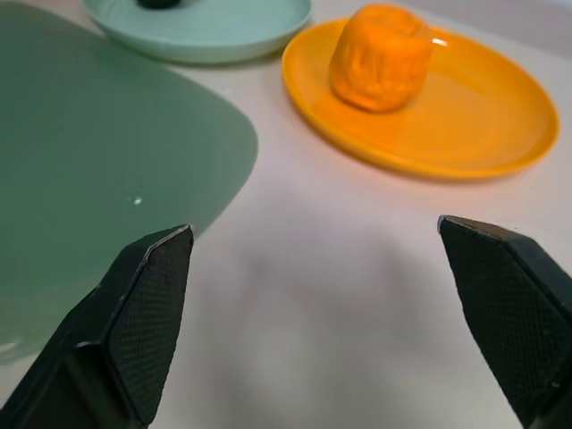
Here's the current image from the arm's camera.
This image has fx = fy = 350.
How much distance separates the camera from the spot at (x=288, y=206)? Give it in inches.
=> I'd estimate 7.4 in.
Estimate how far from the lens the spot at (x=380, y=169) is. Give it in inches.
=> The depth is 8.5 in.
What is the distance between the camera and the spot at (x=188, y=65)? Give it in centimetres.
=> About 27.1 cm from the camera.
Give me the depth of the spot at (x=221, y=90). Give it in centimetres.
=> Around 25.5 cm.
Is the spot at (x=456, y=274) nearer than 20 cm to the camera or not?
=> yes
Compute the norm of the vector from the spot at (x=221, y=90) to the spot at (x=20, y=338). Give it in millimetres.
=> It's about 192 mm.
